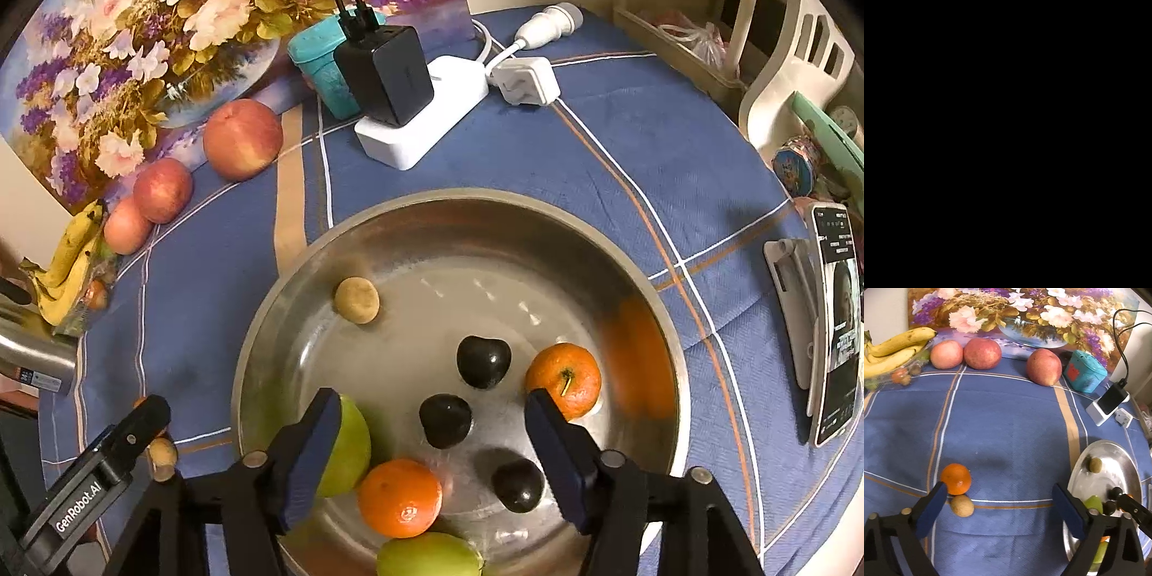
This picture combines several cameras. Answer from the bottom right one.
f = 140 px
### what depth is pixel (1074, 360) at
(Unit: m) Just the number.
0.26

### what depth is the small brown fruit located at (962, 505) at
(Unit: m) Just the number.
0.12

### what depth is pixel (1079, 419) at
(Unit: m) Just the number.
0.24

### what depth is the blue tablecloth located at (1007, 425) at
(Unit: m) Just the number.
0.20

